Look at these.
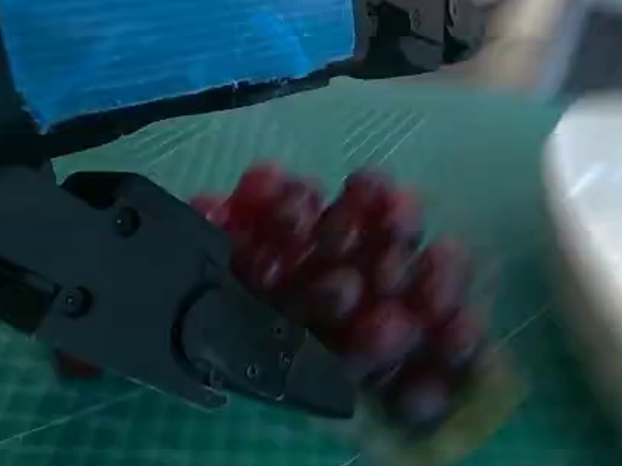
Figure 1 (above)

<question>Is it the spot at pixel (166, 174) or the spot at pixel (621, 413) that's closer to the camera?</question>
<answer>the spot at pixel (621, 413)</answer>
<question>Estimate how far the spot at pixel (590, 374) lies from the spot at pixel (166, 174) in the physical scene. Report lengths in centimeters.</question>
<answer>24.3 cm</answer>
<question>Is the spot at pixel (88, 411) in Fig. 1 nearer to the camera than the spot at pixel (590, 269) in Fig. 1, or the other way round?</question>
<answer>the spot at pixel (590, 269) in Fig. 1</answer>
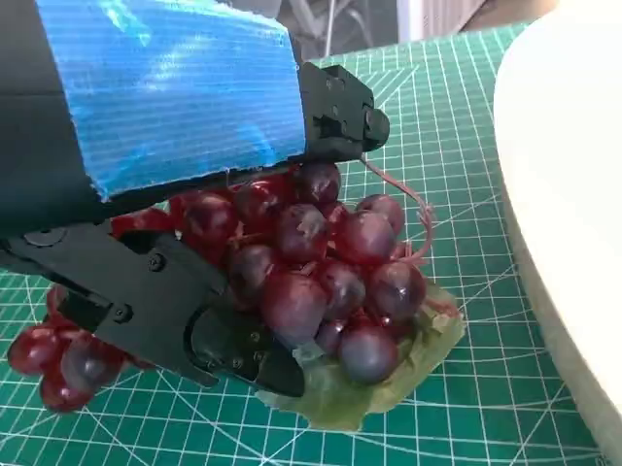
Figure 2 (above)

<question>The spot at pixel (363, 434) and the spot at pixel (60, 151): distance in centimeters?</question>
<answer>14.0 cm</answer>
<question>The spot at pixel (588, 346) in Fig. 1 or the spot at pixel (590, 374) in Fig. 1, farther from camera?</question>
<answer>the spot at pixel (590, 374) in Fig. 1</answer>
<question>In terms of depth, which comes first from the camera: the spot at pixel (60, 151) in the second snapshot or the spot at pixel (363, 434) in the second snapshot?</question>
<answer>the spot at pixel (60, 151) in the second snapshot</answer>
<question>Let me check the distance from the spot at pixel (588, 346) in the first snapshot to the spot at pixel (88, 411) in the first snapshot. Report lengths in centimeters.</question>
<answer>18.0 cm</answer>
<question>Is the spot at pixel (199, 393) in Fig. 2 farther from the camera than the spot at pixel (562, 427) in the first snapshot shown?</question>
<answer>no</answer>
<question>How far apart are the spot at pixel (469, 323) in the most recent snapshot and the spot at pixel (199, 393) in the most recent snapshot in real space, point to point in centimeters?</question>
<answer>12.9 cm</answer>
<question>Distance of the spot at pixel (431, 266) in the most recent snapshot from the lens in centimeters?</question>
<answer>19.3 cm</answer>
